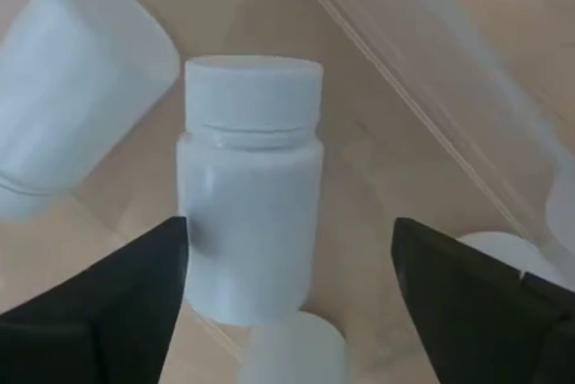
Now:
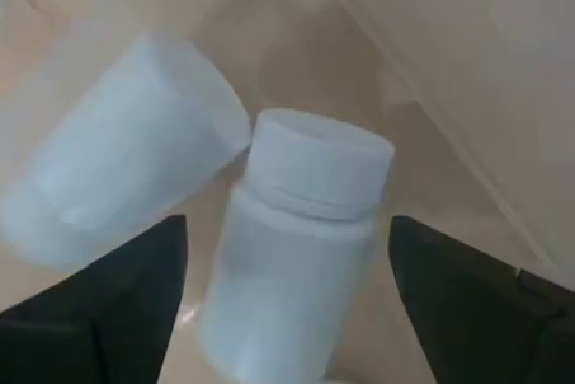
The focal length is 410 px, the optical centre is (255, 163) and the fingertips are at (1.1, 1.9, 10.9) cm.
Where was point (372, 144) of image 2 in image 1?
[299, 67]
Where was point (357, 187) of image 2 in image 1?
[293, 109]
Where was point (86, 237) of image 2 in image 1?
[32, 183]
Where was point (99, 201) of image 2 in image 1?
[39, 145]
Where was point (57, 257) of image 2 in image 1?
[6, 207]
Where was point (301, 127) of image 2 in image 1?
[229, 66]
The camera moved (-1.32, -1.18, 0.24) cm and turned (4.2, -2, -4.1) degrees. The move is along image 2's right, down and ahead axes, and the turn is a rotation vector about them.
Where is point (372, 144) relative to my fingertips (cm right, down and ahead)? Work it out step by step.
Same point in image 1: (299, 67)
Lens distortion: small
With the camera's turn undone = (299, 67) rotated by (-4.2, 2, 4.1) degrees = (318, 102)
Shift in x = 318 − 372 = -54 px
Pixels from centre = 318 − 255 = 63 px
Depth = (focal length × move right − pixels from centre × move ahead) ÷ shift = (410 × (-1.32) − 63 × 0.24) ÷ (-54) = (-541.2 − 15.12) ÷ (-54) = -556.32 ÷ (-54) = 10.3 cm
Right of the camera = (x − centre x) × depth ÷ focal length = (372 − 255) × 10.3 ÷ 410 = 2.9 cm
Down from the camera = (y − centre y) × depth ÷ focal length = (144 − 163) × 10.3 ÷ 410 = -0.5 cm
Offset = (right, down, depth) − fingertips = (2.9, -0.5, 10.3) − (1.1, 1.9, 10.9) = (1.8, -2.4, -0.6) cm
If I closed now, would that point be between the fingertips? no
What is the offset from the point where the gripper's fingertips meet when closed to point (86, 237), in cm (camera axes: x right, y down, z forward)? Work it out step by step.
Same point in image 1: (32, 183)
Lens distortion: small
With the camera's turn undone = (32, 183) rotated by (-4.2, 2, 4.1) degrees = (47, 197)
Shift in y = 197 − 237 = -40 px
Pixels from centre = 197 − 163 = 34 px
Depth = (focal length × move down − pixels from centre × move ahead) ÷ shift = (410 × (-1.18) − 34 × 0.24) ÷ (-40) = (-483.8 − 8.16) ÷ (-40) = -491.96 ÷ (-40) = 12.3 cm
Right of the camera = (x − centre x) × depth ÷ focal length = (86 − 255) × 12.3 ÷ 410 = -5.1 cm
Down from the camera = (y − centre y) × depth ÷ focal length = (237 − 163) × 12.3 ÷ 410 = 2.2 cm
Offset = (right, down, depth) − fingertips = (-5.1, 2.2, 12.3) − (1.1, 1.9, 10.9) = (-6.2, 0.3, 1.4) cm
If I closed now, would that point be between the fingertips? no
